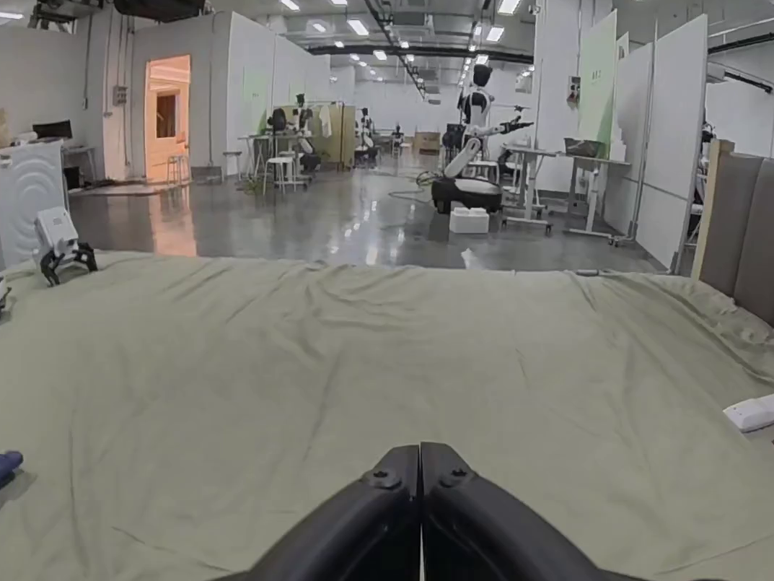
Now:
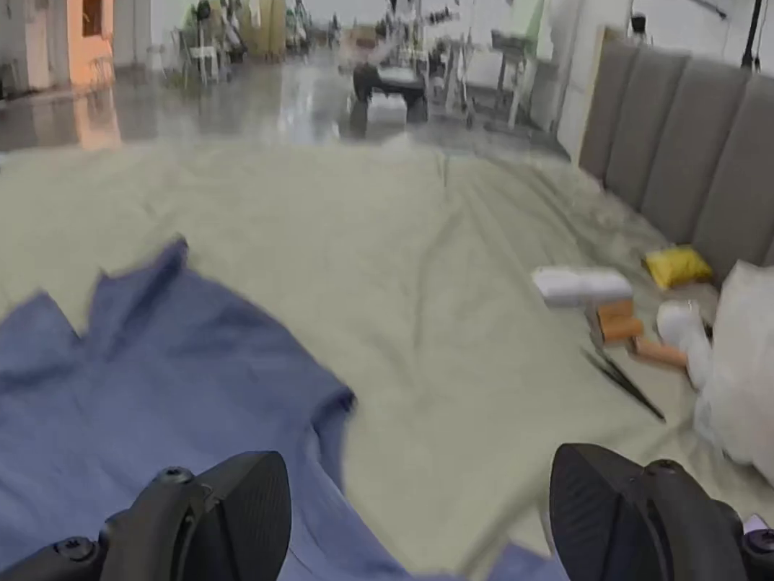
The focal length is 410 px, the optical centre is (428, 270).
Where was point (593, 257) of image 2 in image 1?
[756, 379]
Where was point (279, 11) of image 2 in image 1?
[349, 121]
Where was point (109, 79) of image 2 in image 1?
[185, 178]
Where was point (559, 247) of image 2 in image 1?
[728, 373]
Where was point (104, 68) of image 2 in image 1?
[180, 168]
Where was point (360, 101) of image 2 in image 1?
[440, 212]
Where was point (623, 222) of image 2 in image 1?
[765, 338]
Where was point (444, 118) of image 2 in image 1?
[520, 225]
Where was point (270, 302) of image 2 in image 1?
[504, 467]
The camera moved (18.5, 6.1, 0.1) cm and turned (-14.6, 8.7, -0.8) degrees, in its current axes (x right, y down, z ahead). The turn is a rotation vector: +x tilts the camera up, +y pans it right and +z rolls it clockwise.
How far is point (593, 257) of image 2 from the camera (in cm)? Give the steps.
Same point in image 1: (756, 379)
Lens distortion: too large to triangulate
Depth ≈ 59.6 cm
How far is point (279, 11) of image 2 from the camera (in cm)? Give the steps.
Same point in image 1: (349, 121)
Lens distortion: too large to triangulate
Depth ≈ 556.5 cm
